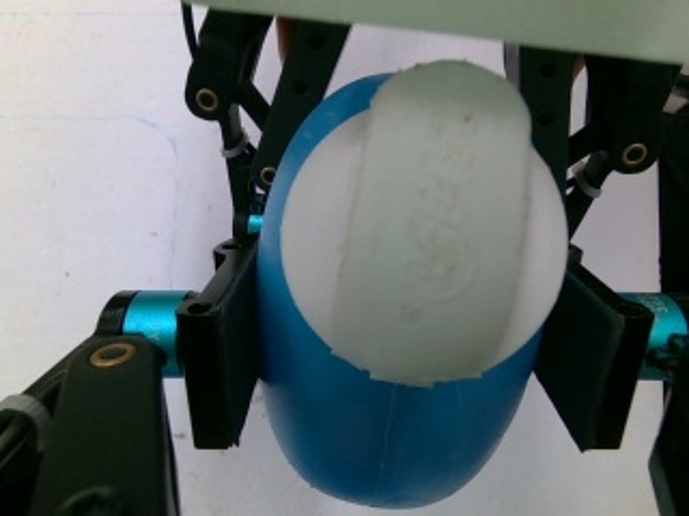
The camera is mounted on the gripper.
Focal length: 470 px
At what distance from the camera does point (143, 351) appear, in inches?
Maybe 2.9 inches.
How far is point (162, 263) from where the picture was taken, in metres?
Point (162, 263) sits about 0.294 metres away.
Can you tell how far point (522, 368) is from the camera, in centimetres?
I'd estimate 8.7 centimetres.
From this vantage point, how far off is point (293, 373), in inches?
3.4 inches from the camera.
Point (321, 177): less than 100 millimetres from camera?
yes
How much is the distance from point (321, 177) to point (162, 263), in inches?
The distance is about 9.7 inches.
